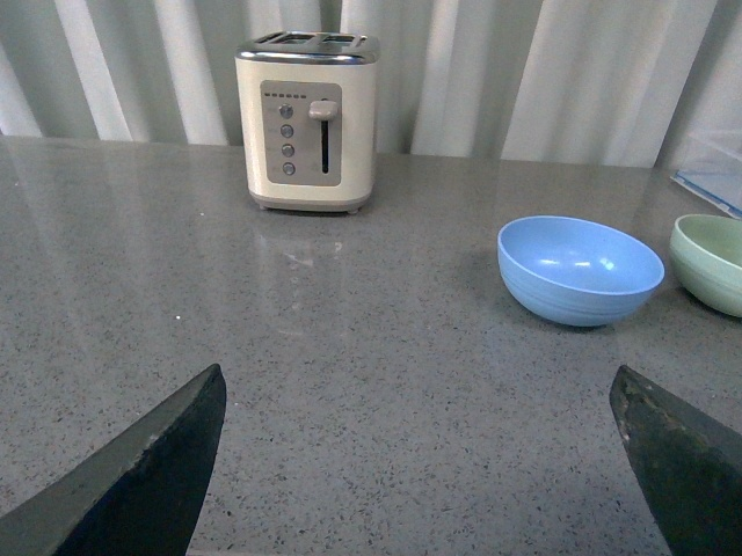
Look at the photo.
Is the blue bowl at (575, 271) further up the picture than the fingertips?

Yes.

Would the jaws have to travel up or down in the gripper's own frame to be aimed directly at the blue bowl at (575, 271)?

Down.

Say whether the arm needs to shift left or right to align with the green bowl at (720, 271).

Right.

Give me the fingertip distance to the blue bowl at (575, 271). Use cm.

38.6 centimeters.

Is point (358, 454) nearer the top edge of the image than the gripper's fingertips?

No.

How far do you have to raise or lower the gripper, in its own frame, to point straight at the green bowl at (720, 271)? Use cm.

11.2 centimeters down.

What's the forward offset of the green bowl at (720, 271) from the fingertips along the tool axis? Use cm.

25.8 centimeters.

